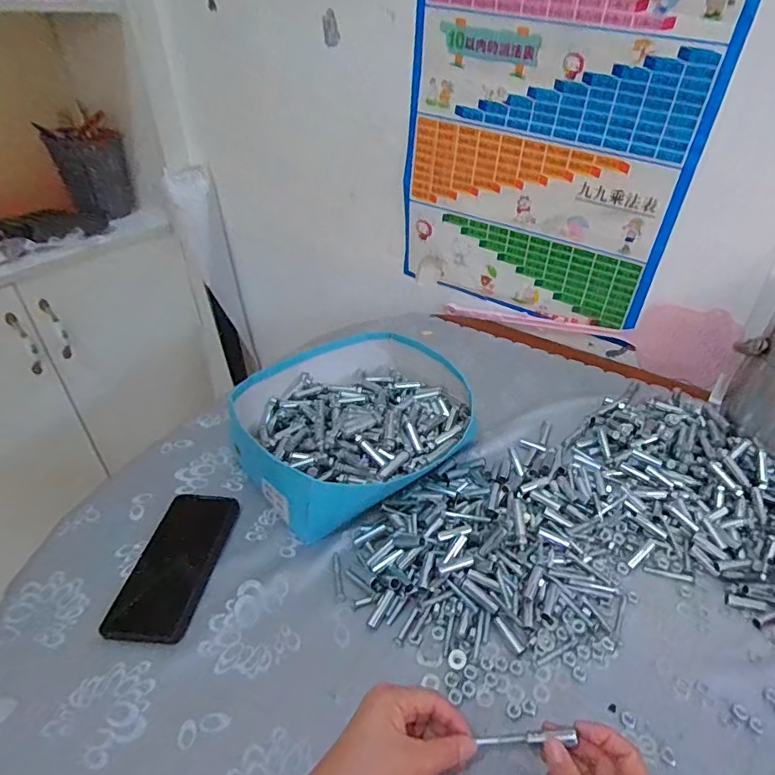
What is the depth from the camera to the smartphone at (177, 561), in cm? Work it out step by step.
Opposite edges: (210, 495), (136, 642)
Actual size parallel to the image plane ≈ 17.5 cm
Apparent size = √((210 − 136)² + (642 − 495)²) = 165 px
Focal length ≈ 500 px
Depth = focal length × actual size ÷ apparent size = 500 × 17.5 ÷ 165 = 53.0 cm
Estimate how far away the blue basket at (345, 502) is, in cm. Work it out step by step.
Opposite edges: (249, 481), (446, 357)
Actual size parallel to the image plane ≈ 31.3 cm
Apparent size = √((446 − 249)² + (481 − 357)²) = 233 px
Depth = focal length × actual size ÷ apparent size = 500 × 31.3 ÷ 233 = 67.2 cm
